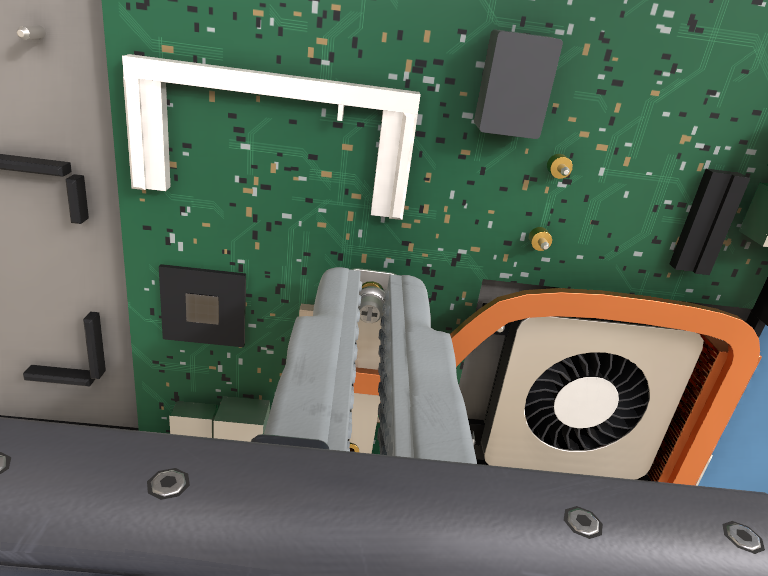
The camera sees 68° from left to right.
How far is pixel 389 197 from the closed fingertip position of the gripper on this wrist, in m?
0.03

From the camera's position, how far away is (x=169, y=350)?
0.621 feet

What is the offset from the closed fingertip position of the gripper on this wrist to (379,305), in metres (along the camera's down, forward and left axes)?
(0.001, -0.004, -0.003)

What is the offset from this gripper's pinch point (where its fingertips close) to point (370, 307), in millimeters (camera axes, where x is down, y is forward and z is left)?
(1, -2, 0)

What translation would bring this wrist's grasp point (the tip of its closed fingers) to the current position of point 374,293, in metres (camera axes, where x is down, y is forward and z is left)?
(-0.003, -0.002, -0.001)

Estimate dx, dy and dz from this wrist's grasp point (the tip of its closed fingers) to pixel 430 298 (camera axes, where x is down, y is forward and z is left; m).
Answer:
(-0.001, 0.017, -0.018)

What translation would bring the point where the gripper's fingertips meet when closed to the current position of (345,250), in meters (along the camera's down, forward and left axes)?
(-0.016, 0.010, 0.008)

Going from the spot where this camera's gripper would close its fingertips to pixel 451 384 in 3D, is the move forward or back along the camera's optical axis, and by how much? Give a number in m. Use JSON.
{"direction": "back", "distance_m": 0.049}

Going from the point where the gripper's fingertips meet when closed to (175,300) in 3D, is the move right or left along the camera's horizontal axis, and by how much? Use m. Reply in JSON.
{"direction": "left", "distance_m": 0.061}

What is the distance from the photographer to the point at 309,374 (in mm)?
111

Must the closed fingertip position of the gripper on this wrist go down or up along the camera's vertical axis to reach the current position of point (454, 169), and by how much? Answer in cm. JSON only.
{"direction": "up", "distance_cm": 3.8}

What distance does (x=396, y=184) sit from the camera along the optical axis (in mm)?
158

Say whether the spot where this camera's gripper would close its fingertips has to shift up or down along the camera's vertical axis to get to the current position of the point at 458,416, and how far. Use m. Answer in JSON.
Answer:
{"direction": "down", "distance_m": 0.020}

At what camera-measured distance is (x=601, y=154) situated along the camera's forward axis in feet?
0.53

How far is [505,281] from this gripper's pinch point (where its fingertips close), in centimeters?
4.5

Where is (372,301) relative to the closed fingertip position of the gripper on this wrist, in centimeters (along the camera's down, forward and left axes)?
(0.0, -0.5, -0.1)

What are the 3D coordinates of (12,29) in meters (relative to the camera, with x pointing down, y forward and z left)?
(-0.068, 0.151, 0.098)
